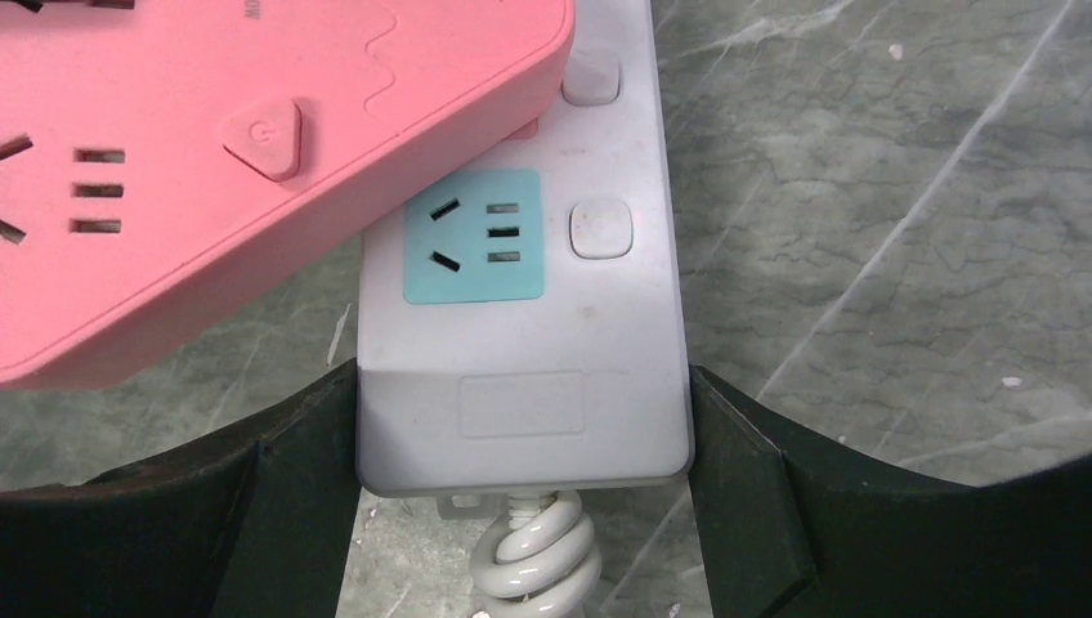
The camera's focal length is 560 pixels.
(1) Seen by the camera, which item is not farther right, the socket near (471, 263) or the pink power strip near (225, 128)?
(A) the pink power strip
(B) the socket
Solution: (A) the pink power strip
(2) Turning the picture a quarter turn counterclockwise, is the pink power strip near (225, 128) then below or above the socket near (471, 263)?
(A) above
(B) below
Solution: (B) below
